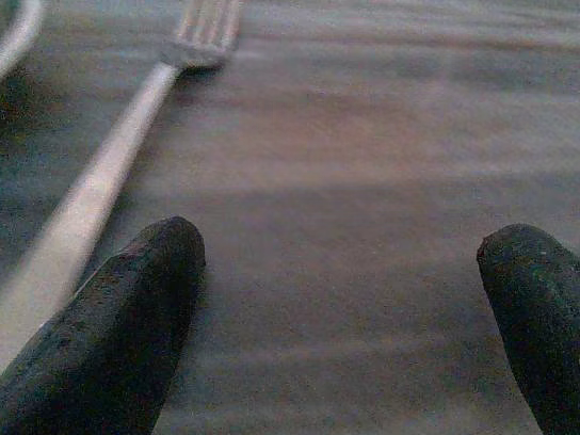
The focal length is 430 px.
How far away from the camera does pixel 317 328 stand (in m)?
0.092

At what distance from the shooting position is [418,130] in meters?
0.135

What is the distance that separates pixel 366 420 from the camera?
0.265ft

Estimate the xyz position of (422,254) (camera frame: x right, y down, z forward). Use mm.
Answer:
(33, 9, 105)

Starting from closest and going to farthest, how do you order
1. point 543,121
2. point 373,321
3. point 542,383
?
point 542,383
point 373,321
point 543,121

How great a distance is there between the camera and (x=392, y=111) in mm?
141

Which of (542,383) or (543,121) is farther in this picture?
(543,121)

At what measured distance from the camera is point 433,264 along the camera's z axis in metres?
0.104

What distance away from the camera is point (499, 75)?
15.9 centimetres

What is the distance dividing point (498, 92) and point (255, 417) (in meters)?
0.138

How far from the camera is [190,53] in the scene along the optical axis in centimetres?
14.9

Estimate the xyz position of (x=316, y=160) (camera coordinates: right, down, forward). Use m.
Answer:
(0.007, -0.017, 0.123)

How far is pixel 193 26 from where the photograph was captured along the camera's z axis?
16.2cm

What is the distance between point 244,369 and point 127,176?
0.061 metres

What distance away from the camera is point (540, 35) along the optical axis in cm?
18.2

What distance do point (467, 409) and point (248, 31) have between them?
14.5 cm

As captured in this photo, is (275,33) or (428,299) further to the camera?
(275,33)

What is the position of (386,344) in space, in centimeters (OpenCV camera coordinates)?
(2.1, 2.7, 9.0)

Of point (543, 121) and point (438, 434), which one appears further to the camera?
point (543, 121)

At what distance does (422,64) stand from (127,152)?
11.2 cm

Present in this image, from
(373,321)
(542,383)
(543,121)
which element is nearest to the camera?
(542,383)

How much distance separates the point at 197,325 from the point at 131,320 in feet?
0.084

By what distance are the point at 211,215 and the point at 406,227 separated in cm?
5.0
